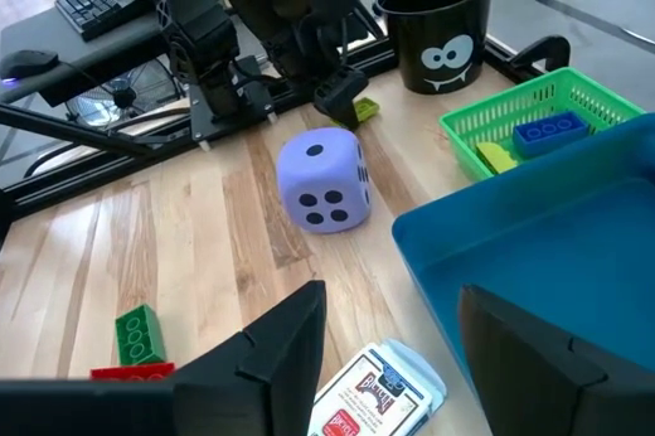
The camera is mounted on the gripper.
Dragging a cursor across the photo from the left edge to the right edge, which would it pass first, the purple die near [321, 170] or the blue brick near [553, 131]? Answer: the purple die
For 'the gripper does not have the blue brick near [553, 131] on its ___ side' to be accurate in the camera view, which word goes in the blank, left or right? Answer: left
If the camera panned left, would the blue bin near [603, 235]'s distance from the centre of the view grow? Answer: yes
